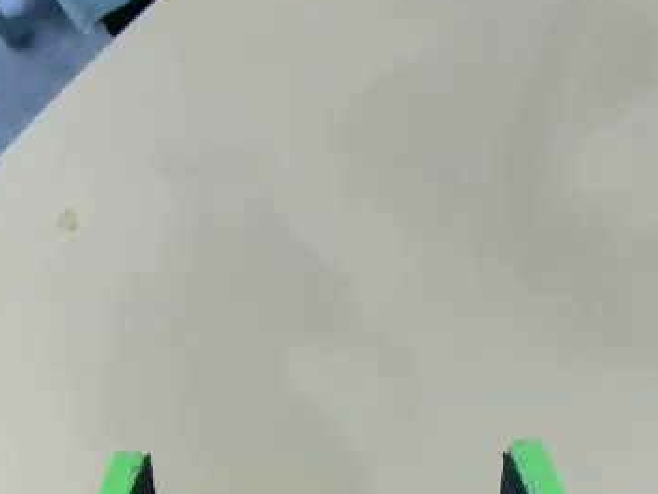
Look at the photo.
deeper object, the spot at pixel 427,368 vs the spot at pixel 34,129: The spot at pixel 34,129.
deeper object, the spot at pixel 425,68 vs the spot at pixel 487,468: The spot at pixel 425,68.
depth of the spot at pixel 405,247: 491 mm.
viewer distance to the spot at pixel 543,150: 496 mm.
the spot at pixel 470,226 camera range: 489 mm.
